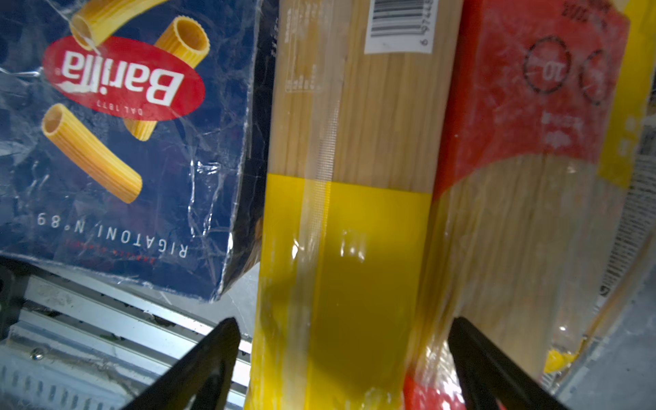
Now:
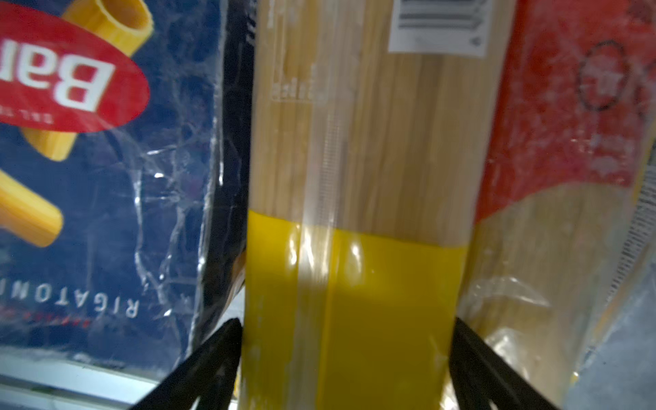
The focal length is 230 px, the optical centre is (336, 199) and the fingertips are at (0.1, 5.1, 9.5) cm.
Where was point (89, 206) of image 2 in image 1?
[160, 174]
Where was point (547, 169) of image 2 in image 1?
[504, 143]
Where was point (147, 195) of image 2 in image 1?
[199, 164]
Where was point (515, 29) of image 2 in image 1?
[466, 33]
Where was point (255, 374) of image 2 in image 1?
[268, 299]
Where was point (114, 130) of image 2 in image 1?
[181, 118]
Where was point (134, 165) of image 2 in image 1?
[192, 142]
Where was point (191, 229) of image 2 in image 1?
[228, 191]
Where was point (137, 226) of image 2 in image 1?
[191, 188]
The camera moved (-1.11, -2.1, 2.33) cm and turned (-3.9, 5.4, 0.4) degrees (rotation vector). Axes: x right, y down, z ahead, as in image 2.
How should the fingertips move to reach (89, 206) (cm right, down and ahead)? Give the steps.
In image 1: (160, 174)
Lens distortion: small
Corrected for the turn = (160, 174) rotated by (3.9, -5.4, -0.4) degrees = (120, 157)
Parallax in y = 157 - 206 = -49 px
Pixels from centre = 157 - 199 = -42 px
Depth = (focal length * move down - pixels from centre * move ahead) / parallax = (230 * (-2.1) - (-42) * 2.33) / (-49) = (-483 - (-97.86)) / (-49) = -385.14 / (-49) = 7.9 cm
Right of the camera = (x - centre x) * depth / focal length = (89 - 336) * 7.9 / 230 = -8.5 cm
Down from the camera = (y - centre y) * depth / focal length = (206 - 199) * 7.9 / 230 = 0.2 cm
Offset = (right, down, depth) - fingertips = (-8.5, 0.2, 7.9) - (0.1, 5.1, 9.5) = (-8.6, -4.9, -1.6) cm
Between the fingers? no
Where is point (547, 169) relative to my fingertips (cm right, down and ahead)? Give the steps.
In image 1: (504, 143)
Lens distortion: small
Corrected for the turn = (504, 143) rotated by (3.9, -5.4, -0.4) degrees = (475, 129)
Parallax in x = 475 - 547 = -72 px
Pixels from centre = 475 - 336 = 139 px
Depth = (focal length * move right - pixels from centre * move ahead) / parallax = (230 * (-1.11) - 139 * 2.33) / (-72) = (-255.3 - 323.87) / (-72) = -579.17 / (-72) = 8.0 cm
Right of the camera = (x - centre x) * depth / focal length = (547 - 336) * 8.0 / 230 = 7.3 cm
Down from the camera = (y - centre y) * depth / focal length = (169 - 199) * 8.0 / 230 = -1.0 cm
Offset = (right, down, depth) - fingertips = (7.3, -1.0, 8.0) - (0.1, 5.1, 9.5) = (7.2, -6.1, -1.5) cm
Between the fingers? no
